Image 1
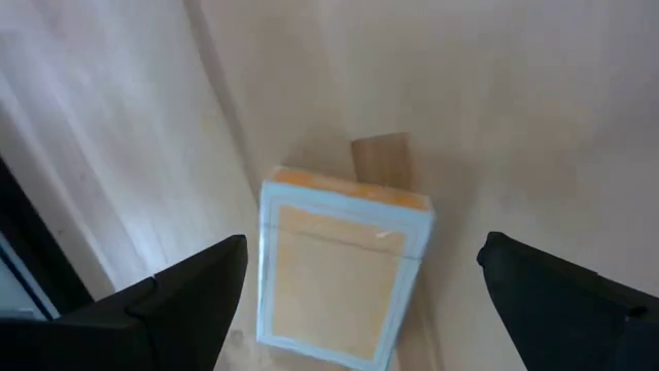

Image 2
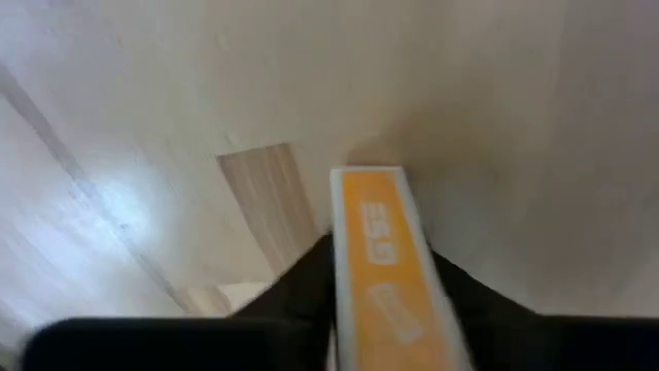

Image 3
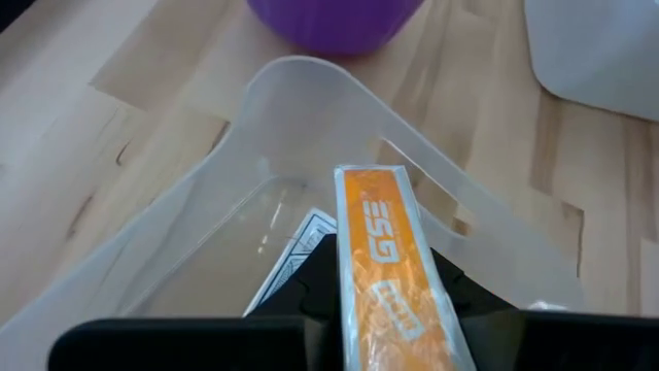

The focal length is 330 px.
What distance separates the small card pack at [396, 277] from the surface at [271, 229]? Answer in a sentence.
I get 113 mm.

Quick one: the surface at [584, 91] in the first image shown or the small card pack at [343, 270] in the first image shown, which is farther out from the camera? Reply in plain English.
Looks like the small card pack at [343, 270] in the first image shown.

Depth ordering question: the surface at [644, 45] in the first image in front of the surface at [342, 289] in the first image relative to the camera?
Yes.

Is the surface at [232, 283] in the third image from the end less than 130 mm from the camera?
Yes.

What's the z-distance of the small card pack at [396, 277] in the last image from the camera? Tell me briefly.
67 mm.

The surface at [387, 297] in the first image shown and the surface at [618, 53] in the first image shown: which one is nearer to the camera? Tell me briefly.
The surface at [618, 53] in the first image shown.

